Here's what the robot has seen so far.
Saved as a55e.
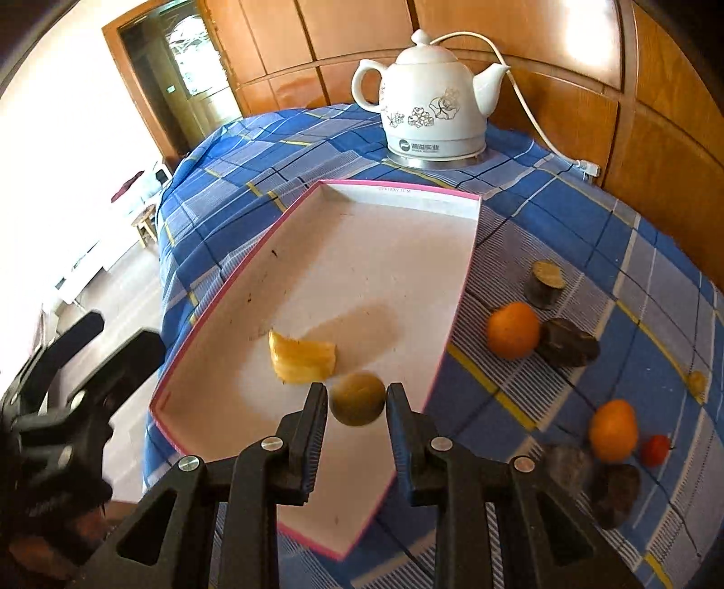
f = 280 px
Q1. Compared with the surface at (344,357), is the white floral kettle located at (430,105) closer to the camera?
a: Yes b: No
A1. b

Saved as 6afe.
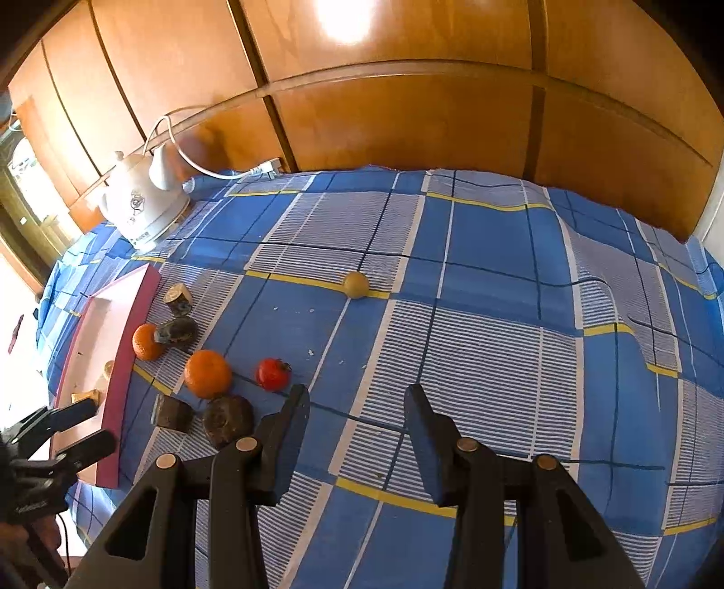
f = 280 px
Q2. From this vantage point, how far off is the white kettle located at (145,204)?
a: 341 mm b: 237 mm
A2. a

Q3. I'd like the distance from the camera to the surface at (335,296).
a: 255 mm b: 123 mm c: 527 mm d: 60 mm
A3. a

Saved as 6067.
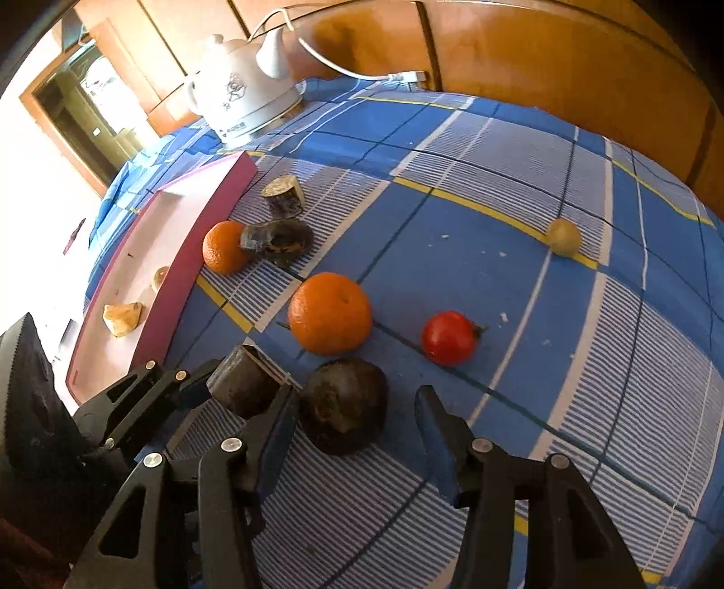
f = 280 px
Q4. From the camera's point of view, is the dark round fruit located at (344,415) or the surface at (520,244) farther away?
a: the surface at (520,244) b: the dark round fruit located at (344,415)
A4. a

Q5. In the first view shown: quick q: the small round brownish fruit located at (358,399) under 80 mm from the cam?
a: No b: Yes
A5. a

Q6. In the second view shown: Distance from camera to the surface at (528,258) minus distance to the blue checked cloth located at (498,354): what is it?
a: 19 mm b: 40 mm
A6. b

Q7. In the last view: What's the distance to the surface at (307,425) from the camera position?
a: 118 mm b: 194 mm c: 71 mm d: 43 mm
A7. a

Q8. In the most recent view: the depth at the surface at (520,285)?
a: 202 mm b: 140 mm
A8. b

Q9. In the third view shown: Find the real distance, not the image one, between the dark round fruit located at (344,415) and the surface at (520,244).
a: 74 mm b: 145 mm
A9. b

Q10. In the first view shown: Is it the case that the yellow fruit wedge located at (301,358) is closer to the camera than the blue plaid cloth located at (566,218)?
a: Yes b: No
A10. a

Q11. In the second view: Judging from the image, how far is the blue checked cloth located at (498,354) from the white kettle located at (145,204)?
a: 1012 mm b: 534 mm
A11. b

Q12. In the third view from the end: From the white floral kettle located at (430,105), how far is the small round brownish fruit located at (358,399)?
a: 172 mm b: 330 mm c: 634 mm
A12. b

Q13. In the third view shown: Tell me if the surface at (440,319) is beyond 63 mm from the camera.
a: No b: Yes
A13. b

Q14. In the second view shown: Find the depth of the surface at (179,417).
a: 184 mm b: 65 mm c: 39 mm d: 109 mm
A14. a

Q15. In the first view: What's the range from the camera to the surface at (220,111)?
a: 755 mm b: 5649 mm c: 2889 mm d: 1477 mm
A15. c

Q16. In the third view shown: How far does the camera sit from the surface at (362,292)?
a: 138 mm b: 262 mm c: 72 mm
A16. a

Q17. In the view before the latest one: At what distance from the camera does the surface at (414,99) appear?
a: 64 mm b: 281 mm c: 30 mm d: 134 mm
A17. b

